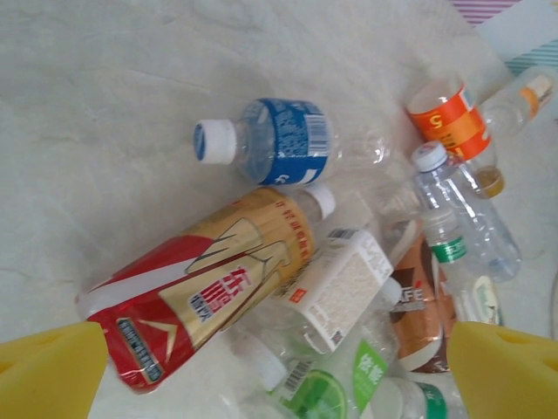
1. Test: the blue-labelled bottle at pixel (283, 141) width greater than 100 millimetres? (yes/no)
no
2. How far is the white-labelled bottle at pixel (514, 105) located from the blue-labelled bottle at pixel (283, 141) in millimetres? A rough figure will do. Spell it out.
three hundred sixty-four millimetres
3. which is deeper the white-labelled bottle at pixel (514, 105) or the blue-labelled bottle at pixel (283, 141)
the white-labelled bottle
